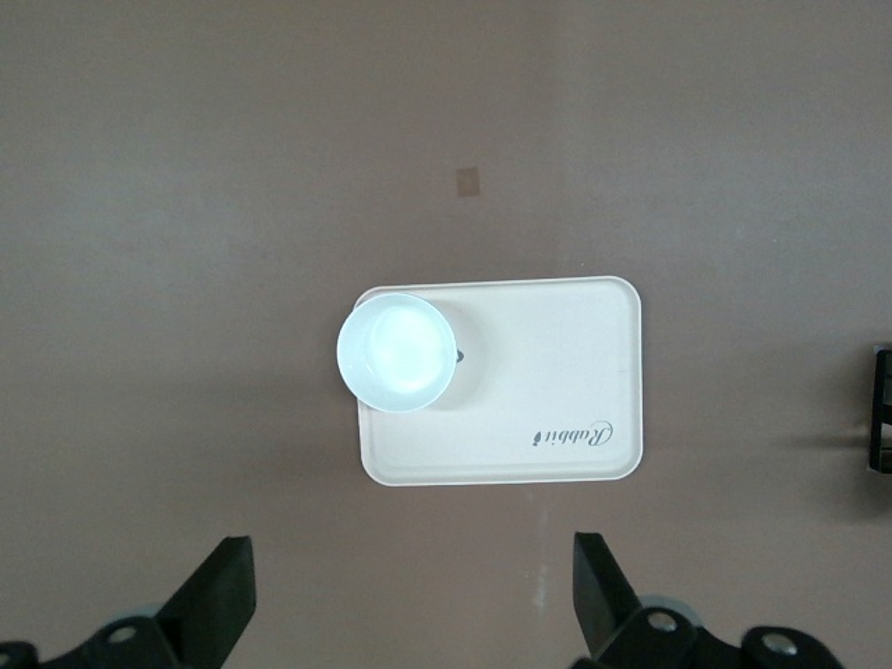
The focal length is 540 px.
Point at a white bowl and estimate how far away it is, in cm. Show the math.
Position in the image: (397, 351)
Opposite edges: (337, 352), (456, 352)
Apparent size = 456 − 337 = 119 px
Physical size ≈ 12.0 cm
Distance from the camera = focal length × physical size ÷ apparent size = 540 × 12.0 ÷ 119 = 54.5 cm
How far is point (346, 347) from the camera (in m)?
0.548
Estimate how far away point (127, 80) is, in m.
0.579
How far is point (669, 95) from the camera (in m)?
0.550
